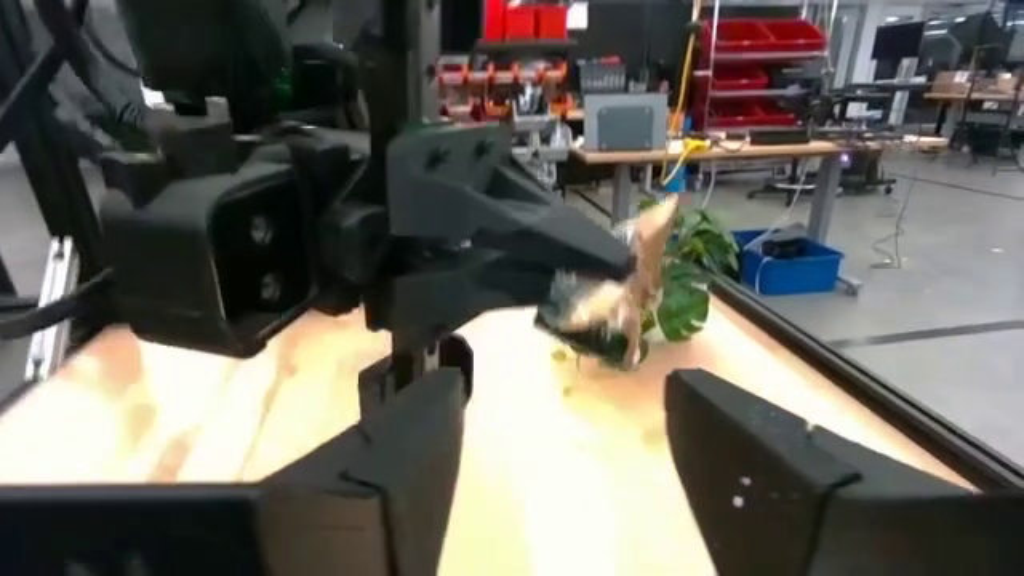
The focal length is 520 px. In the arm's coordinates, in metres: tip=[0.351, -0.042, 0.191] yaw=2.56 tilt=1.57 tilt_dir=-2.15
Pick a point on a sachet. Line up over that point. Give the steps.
Sachet: at (604, 309)
Spot straight below the gripper: below the image
Error right in the image ≈ 0.016 m
Error up in the image ≈ 0.046 m
Image right, in the arm's axes = (cos(yaw), sin(yaw)) = (cos(2.56), sin(2.56)) = (-0.836, 0.549)
Image up, in the arm's axes = (-sin(yaw), cos(yaw)) = (-0.549, -0.836)
Move = error right · image right + error up · image up = 0.016 · (-0.836, 0.549) + 0.046 · (-0.549, -0.836) = (-0.039, -0.030) m
New position = tip + move = (0.351, -0.042) + (-0.039, -0.030) = (0.312, -0.072) m
Length of the move = √((-0.039)² + (-0.030)²) = 0.049 m
Lined up before moving (within 0.02 m)? 0.049 ≥ 0.02, so no
